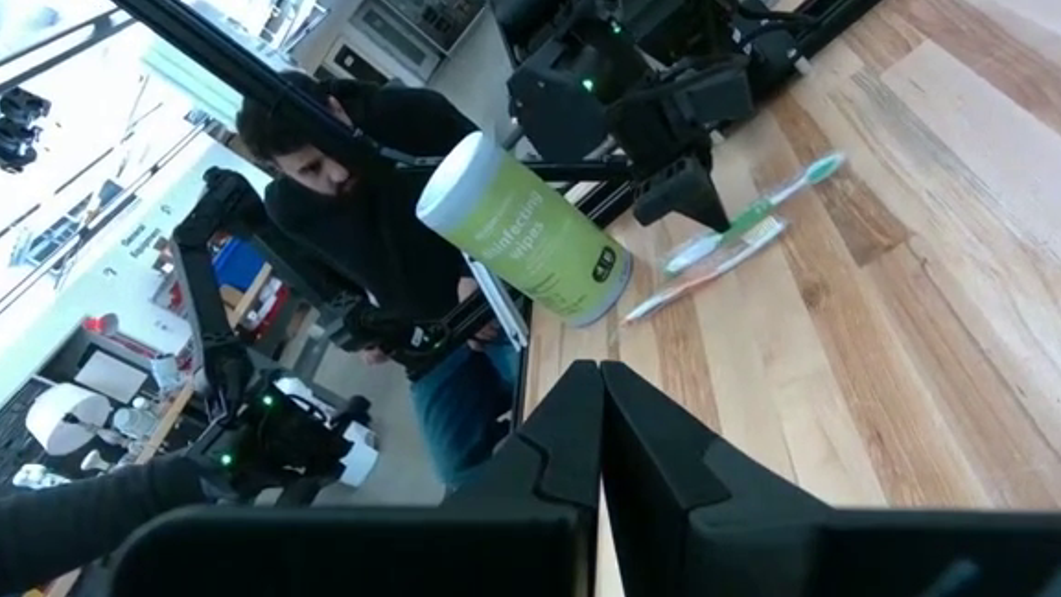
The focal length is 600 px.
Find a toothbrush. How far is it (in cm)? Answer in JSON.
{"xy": [826, 166], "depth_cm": 49.5}
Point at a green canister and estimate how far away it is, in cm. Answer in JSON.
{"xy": [490, 207], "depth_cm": 56.4}
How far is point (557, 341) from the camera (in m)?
0.68
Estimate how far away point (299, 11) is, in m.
4.86
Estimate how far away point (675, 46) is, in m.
0.59
